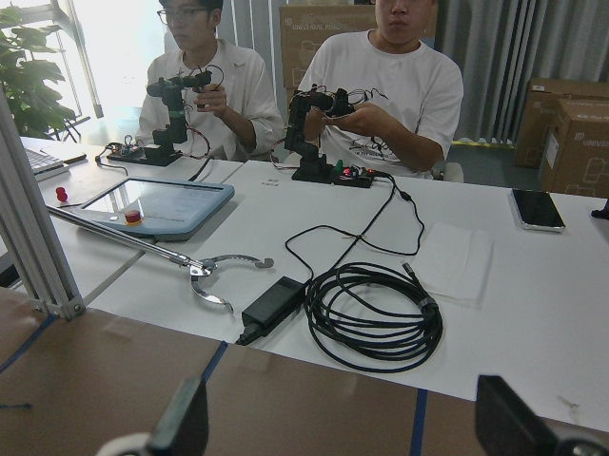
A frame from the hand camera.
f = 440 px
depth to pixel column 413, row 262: 79.4 cm
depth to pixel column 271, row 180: 110.9 cm
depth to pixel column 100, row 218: 90.5 cm
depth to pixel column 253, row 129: 147.4 cm
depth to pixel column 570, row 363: 59.4 cm
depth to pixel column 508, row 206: 95.6 cm
